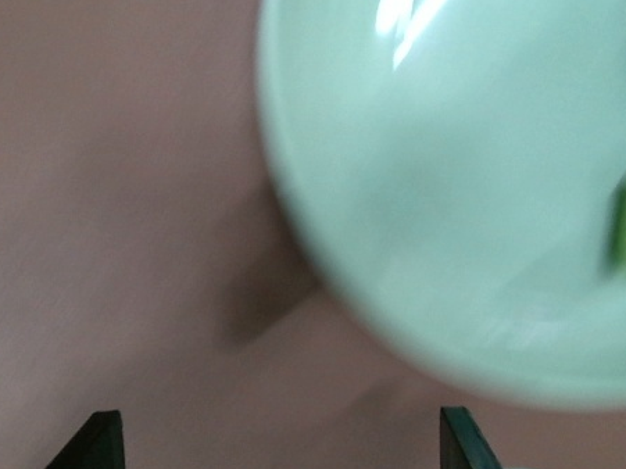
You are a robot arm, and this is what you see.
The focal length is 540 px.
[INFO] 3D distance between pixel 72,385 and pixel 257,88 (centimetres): 12.3
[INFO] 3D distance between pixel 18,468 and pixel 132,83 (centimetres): 14.7
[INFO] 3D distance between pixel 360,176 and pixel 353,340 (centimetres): 5.9
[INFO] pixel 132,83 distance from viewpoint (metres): 0.167
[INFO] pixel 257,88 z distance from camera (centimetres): 16.8
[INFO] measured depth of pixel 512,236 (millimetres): 174
